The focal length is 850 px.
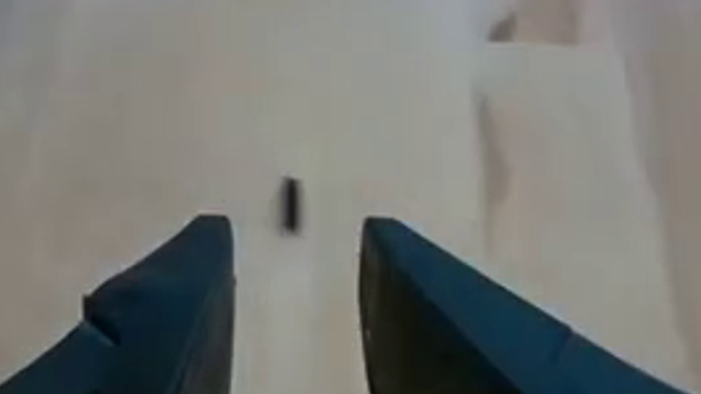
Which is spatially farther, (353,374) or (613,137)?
(613,137)

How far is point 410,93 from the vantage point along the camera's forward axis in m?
0.261

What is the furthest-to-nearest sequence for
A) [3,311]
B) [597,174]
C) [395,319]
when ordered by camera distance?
[597,174] → [3,311] → [395,319]

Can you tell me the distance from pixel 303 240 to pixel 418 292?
0.147m

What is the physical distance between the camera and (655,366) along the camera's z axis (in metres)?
0.222

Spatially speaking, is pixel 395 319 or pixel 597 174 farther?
pixel 597 174

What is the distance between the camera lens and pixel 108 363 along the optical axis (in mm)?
67

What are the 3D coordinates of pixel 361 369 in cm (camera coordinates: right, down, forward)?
(0.1, 4.1, 21.5)

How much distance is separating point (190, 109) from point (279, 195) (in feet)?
0.133

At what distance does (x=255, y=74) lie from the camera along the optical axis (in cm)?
26.1

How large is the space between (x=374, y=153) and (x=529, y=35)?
68 mm

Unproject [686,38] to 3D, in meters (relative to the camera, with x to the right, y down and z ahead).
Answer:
(0.101, -0.050, 0.280)

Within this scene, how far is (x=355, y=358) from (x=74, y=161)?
97mm

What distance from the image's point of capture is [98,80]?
10.08 inches

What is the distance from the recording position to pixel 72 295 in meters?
0.218

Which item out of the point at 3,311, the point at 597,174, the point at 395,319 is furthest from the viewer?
the point at 597,174

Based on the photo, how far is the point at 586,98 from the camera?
26.5cm

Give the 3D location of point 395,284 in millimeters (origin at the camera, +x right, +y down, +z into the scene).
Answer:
(4, 9, 91)

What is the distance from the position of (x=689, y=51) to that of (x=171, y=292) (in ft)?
0.769

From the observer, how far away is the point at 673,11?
0.936ft

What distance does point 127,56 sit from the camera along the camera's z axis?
261 mm

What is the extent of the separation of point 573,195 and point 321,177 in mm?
68
